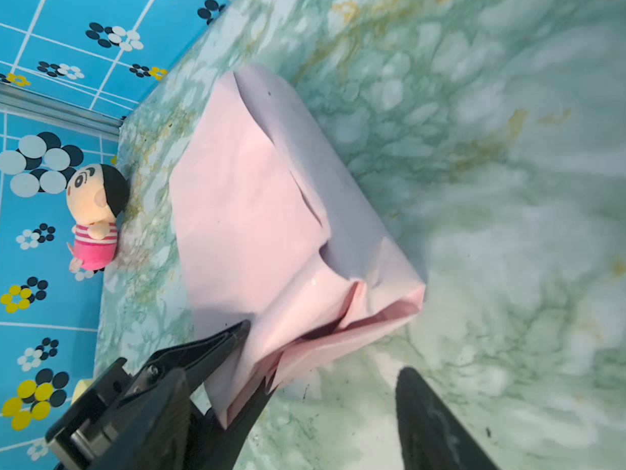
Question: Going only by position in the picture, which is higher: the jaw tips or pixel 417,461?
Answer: The jaw tips.

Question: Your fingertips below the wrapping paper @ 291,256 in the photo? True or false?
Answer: True.

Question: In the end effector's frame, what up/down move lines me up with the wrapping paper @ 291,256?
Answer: Down 2.1 centimeters.

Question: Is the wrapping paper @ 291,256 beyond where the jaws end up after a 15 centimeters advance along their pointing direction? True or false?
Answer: False.

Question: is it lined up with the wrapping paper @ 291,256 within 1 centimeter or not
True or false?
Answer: False.

